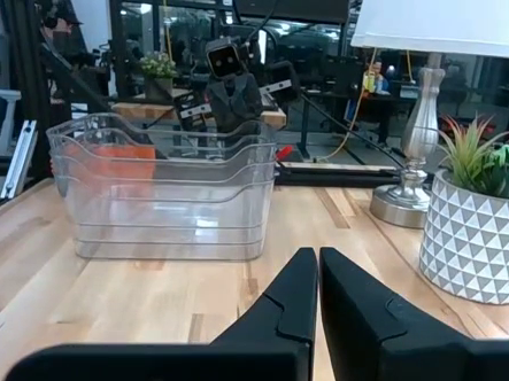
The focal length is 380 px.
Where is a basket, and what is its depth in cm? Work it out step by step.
Location: (166, 189)
Endpoints: (57, 184), (271, 191)
Size in pixels = √((271 − 57)² + (191 − 184)²) = 214 px
Real size ≈ 23.6 cm
Distance = focal length × real size / size in pixels = 380 × 23.6 / 214 = 41.9 cm
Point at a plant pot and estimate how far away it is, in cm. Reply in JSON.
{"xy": [487, 231], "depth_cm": 39.3}
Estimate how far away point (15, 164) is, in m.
0.637
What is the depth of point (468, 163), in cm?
41.6
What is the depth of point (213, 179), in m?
0.427
